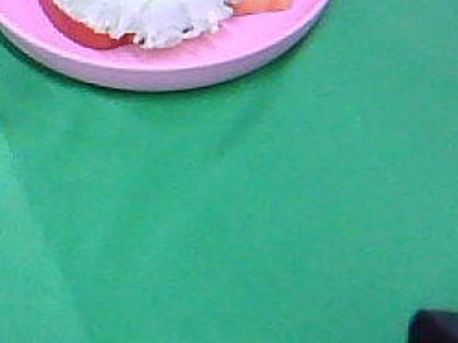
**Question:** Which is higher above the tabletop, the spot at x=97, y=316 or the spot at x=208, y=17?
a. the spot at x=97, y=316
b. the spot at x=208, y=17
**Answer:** b

